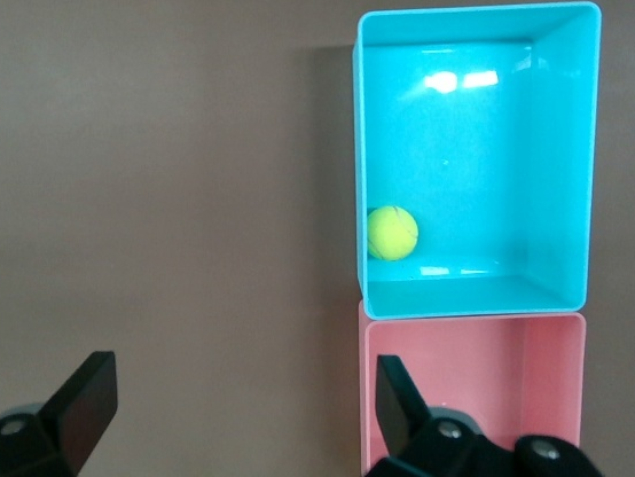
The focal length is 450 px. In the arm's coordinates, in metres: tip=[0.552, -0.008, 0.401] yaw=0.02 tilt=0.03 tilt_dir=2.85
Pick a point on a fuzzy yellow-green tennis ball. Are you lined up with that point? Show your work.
Fuzzy yellow-green tennis ball: pixel (392, 225)
Where the gripper would land: (277, 217)
Error right in the picture ≈ 0.132 m
Error up in the picture ≈ -0.002 m
Picture right, in the arm's axes = (cos(yaw), sin(yaw)) = (cos(0.02), sin(0.02)) = (1.000, 0.020)
Picture up, in the arm's axes = (-sin(yaw), cos(yaw)) = (-0.020, 1.000)
Move = error right · picture right + error up · picture up = 0.132 · (1.000, 0.020) + (-0.002) · (-0.020, 1.000) = (0.132, 0.001) m
Goal = tip + move = (0.552, -0.008) + (0.132, 0.001) = (0.684, -0.007) m
Distance to move = √(0.132² + 0.001²) = 0.132 m
Lined up (within 0.02 m)? 0.132 ≥ 0.02, so no
